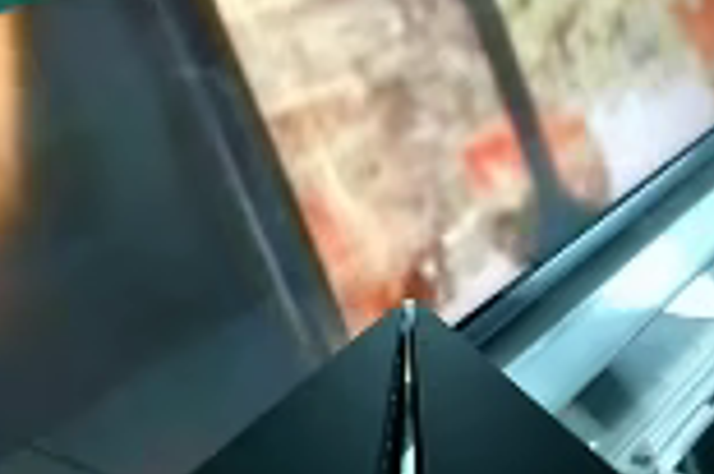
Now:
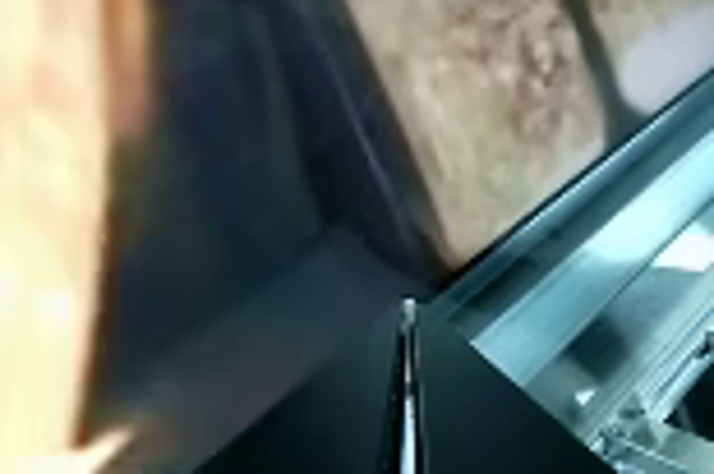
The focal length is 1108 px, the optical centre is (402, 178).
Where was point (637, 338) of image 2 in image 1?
[646, 385]
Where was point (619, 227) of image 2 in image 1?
[633, 272]
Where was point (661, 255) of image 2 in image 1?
[673, 302]
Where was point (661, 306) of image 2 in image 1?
[670, 353]
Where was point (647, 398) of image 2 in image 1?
[656, 445]
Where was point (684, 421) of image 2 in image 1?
[692, 470]
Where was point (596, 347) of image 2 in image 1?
[603, 396]
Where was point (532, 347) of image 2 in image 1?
[544, 391]
